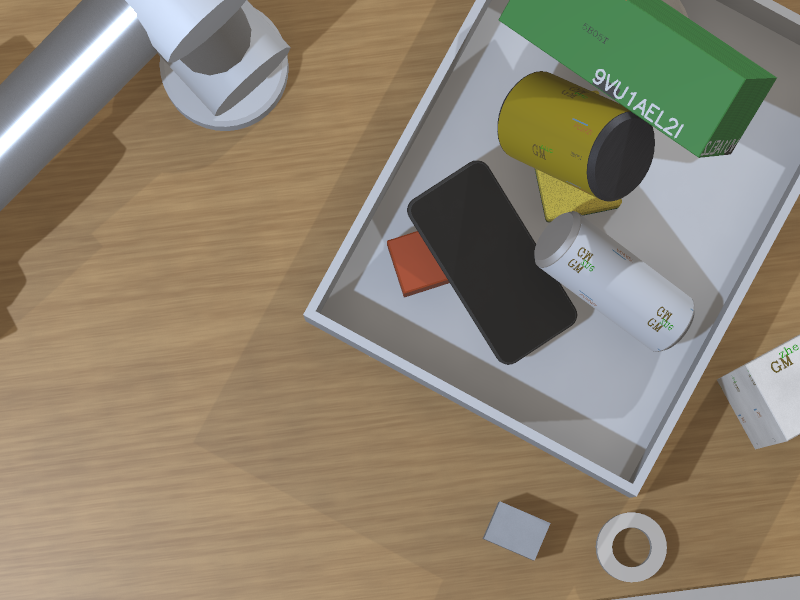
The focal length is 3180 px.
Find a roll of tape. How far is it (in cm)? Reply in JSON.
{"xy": [652, 536], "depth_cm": 256.0}
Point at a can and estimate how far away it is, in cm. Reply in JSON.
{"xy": [575, 136], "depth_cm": 246.0}
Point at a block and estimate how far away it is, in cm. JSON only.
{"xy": [516, 531], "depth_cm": 253.4}
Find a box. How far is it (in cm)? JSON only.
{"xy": [651, 65], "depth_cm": 244.8}
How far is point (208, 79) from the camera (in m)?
2.431
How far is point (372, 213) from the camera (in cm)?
256.6
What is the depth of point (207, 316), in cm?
259.2
